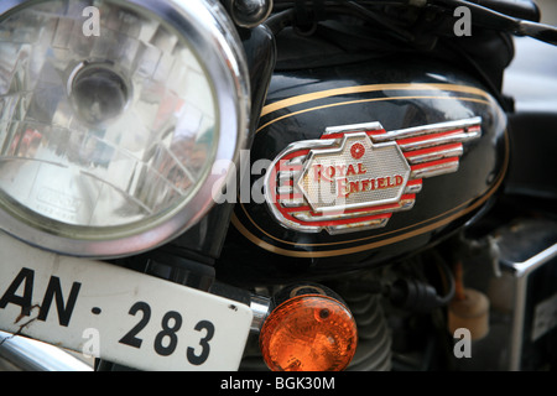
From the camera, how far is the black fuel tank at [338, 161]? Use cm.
The camera is 73.6 centimeters from the black fuel tank at [338, 161].

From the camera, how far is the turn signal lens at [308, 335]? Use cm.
The camera is 70.9 centimeters from the turn signal lens at [308, 335].

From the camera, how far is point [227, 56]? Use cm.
The camera is 62.1 centimeters from point [227, 56].

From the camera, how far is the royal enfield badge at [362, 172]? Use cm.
The camera is 74.4 centimeters from the royal enfield badge at [362, 172].

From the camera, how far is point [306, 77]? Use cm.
The camera is 77.0 centimeters from point [306, 77].

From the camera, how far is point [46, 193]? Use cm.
The camera is 64.4 centimeters from point [46, 193].

